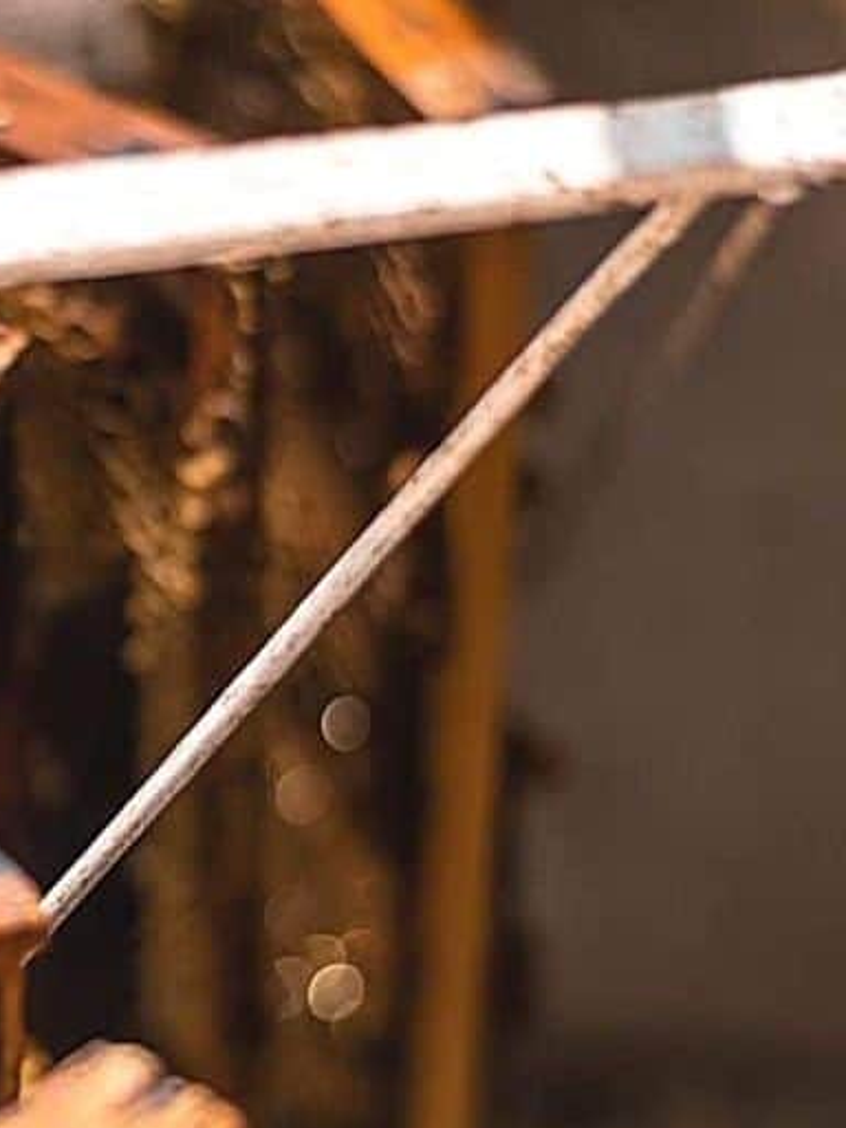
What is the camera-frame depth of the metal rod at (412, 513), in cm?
65.4
